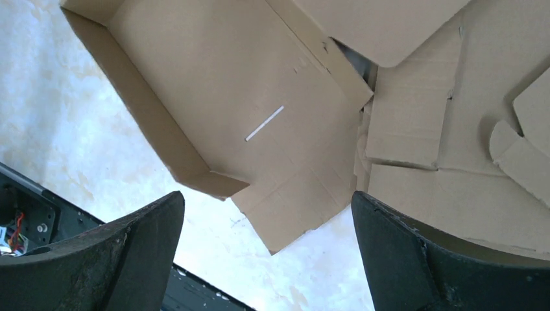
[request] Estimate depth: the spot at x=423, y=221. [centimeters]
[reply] I'd estimate 25.3 cm.
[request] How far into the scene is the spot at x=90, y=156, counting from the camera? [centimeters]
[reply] I'd estimate 40.5 cm.
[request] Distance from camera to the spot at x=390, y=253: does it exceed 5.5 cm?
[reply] Yes.
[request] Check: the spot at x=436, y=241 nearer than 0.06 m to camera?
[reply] No.
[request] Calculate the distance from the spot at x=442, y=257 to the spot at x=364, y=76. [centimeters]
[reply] Best guess: 24.5 cm.
